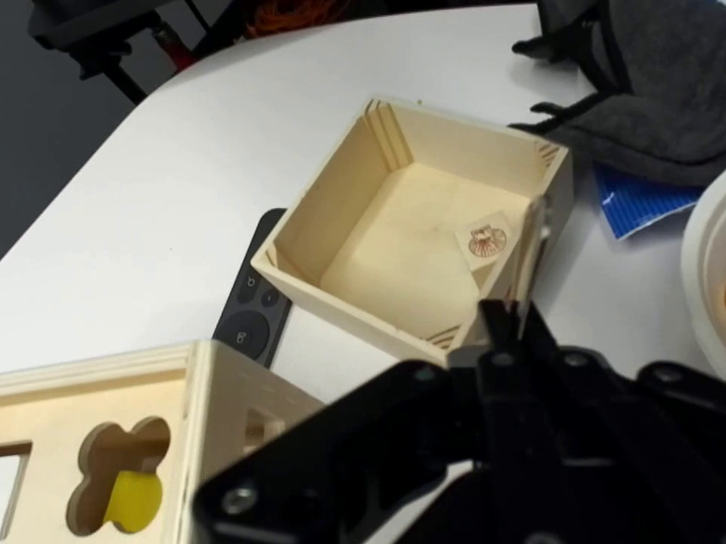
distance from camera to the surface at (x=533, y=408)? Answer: approximately 10.0 cm
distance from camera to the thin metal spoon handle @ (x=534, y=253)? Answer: approximately 15.7 cm
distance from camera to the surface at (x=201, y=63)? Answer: approximately 53.0 cm
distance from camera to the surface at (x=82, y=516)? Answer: approximately 20.7 cm
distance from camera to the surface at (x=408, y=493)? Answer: approximately 11.7 cm
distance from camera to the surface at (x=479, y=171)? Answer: approximately 34.2 cm
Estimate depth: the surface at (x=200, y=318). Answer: approximately 38.8 cm
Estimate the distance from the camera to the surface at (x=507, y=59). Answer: approximately 39.8 cm
